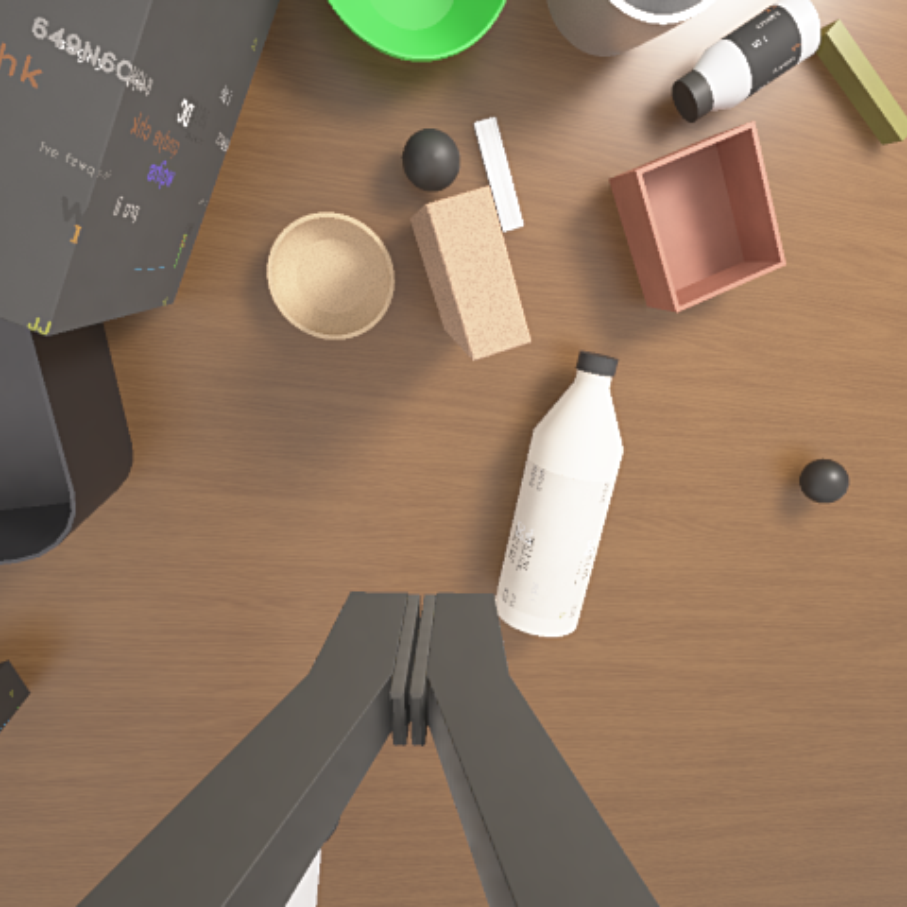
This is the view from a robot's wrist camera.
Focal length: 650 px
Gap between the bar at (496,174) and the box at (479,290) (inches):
1.1
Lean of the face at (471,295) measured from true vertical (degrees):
90
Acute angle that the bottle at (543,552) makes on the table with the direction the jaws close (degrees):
79
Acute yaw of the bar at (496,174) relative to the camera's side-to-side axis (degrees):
72
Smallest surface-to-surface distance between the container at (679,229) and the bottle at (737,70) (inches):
0.5
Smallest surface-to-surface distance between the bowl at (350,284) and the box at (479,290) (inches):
0.9
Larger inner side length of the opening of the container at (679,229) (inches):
3.7
